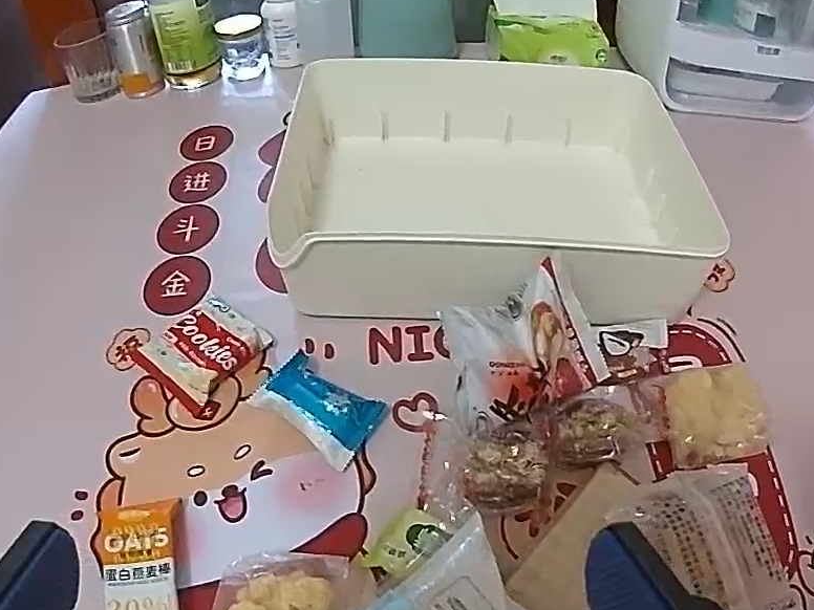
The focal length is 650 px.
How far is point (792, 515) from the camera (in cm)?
32.6
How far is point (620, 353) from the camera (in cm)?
39.9
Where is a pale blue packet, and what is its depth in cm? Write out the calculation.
Position in the image: (321, 409)
Edges: (275, 372), (366, 440)
Size in the image = √((366 − 275)² + (440 − 372)²) = 114 px
Physical size ≈ 7.1 cm
Depth = focal length × physical size / size in the image = 650 × 7.1 / 114 = 40.5 cm
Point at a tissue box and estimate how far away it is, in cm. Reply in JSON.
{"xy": [542, 16], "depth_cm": 61.7}
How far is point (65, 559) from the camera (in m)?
0.10
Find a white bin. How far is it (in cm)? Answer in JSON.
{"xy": [426, 187], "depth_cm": 53.9}
